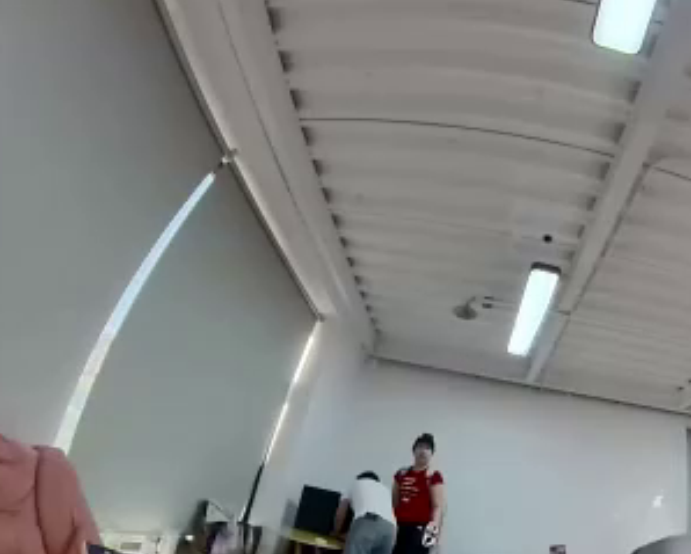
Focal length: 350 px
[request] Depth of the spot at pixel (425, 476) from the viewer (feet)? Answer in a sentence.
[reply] Measured from the camera, the spot at pixel (425, 476) is 7.6 ft away.
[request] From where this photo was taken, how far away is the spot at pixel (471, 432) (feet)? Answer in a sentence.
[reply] The camera's distance to the spot at pixel (471, 432) comes out to 10.4 ft.
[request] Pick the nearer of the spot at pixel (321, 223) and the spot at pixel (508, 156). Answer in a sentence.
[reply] Between the spot at pixel (508, 156) and the spot at pixel (321, 223), the nearer to the camera turns out to be the spot at pixel (508, 156).
